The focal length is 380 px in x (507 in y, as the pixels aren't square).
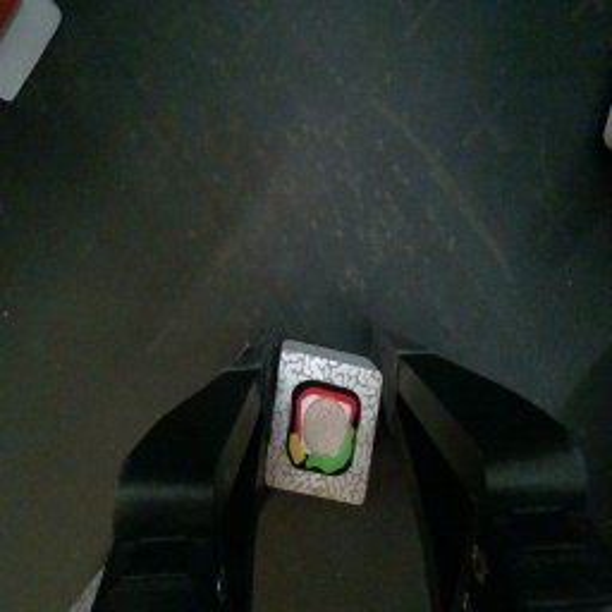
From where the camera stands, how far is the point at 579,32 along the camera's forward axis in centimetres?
14.0

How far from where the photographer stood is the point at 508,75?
0.468ft

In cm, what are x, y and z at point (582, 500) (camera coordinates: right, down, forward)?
(5.3, 2.8, 7.1)

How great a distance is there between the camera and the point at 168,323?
0.514ft

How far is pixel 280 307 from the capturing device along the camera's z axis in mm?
152

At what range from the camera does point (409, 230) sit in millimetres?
147

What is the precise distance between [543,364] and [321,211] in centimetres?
9.7

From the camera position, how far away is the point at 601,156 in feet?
0.457

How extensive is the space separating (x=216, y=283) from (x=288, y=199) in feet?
0.128

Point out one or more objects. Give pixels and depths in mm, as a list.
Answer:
- black table [168, 216]: 156 mm

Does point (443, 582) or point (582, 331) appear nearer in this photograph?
point (443, 582)

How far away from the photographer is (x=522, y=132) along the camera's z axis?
14.2cm

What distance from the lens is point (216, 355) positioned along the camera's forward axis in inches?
6.10

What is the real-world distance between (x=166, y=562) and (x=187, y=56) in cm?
14.5

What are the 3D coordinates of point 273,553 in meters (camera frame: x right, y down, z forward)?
(-0.013, 0.076, 0.154)

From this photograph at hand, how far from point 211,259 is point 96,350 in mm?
59

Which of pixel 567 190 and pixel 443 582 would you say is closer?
pixel 443 582
